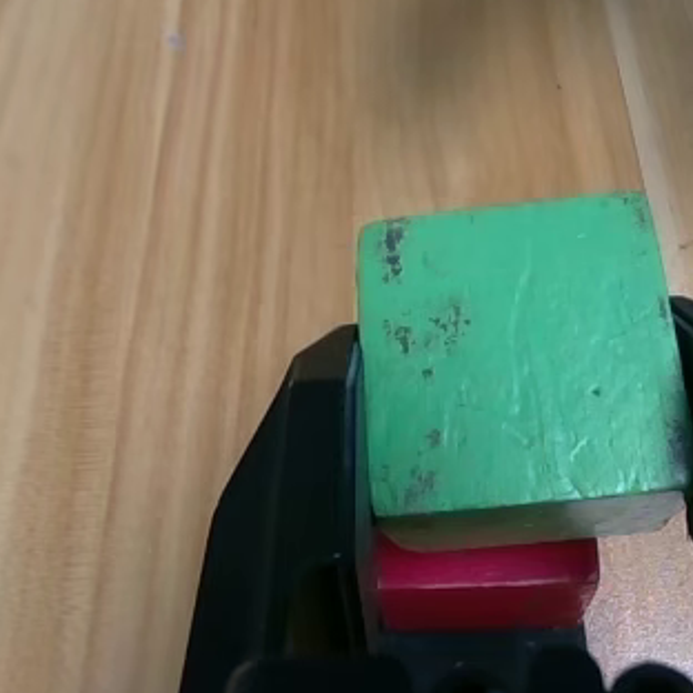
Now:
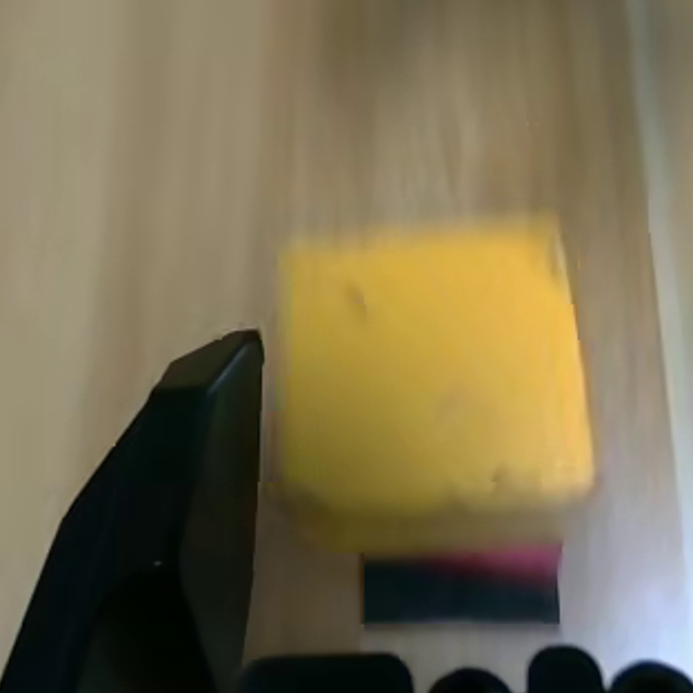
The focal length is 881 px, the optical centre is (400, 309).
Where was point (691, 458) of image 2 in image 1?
out of view
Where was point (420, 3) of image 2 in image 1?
[400, 45]
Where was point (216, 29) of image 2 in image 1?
[184, 77]
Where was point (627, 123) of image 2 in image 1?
[627, 153]
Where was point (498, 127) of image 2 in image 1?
[489, 163]
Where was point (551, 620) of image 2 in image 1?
out of view
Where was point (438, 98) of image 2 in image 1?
[423, 136]
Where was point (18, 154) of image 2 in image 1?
out of view
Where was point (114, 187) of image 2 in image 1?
[69, 237]
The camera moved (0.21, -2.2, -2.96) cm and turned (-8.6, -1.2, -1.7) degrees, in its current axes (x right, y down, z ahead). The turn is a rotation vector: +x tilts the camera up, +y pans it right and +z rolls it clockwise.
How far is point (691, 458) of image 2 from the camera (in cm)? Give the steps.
Same point in image 1: out of view, so can't triangulate
Estimated depth: about 23.1 cm
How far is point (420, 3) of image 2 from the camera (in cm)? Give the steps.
Same point in image 1: (400, 45)
Lens distortion: small
Corrected for the turn = (400, 45) rotated by (8.6, 1.2, 1.7) degrees = (429, -107)
Parallax in y = -107 - 3 = -110 px
Pixels from centre = -107 - 309 = -416 px
Depth = (focal length * move down - pixels from centre * move ahead) / parallax = (881 * (-2.2) - (-416) * (-2.96)) / (-110) = (-1938.2 - 1231.36) / (-110) = -3169.56 / (-110) = 28.8 cm
